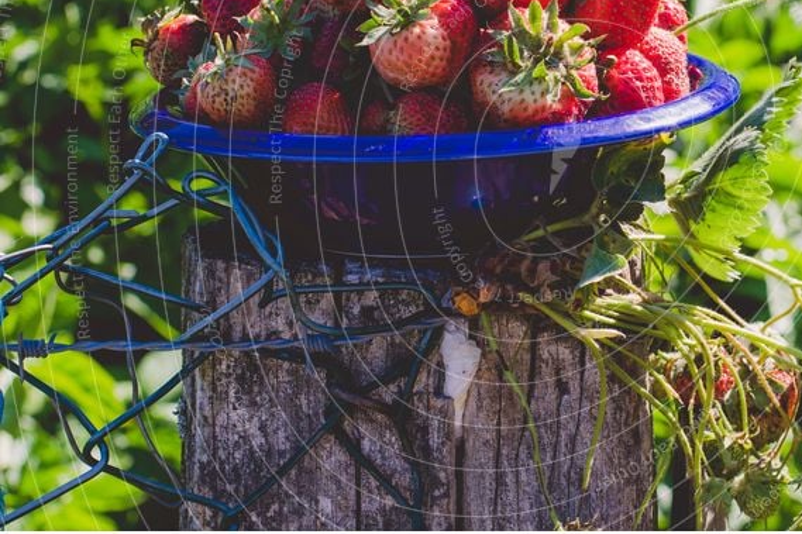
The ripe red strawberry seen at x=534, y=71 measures 0.045 metres across.
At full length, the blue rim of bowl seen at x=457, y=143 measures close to 0.210 metres.
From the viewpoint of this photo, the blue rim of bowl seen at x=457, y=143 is 0.712 metres away.
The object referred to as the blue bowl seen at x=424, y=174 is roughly 0.221 metres long.
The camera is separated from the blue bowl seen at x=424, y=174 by 0.741 metres.
